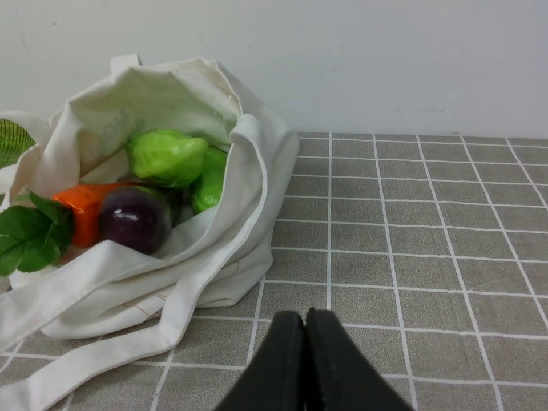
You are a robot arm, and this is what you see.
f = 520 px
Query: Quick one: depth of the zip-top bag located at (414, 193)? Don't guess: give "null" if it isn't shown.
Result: null
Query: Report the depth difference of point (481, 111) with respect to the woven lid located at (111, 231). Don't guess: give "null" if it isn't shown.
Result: null
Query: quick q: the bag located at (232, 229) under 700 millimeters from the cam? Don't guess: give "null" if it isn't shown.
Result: yes
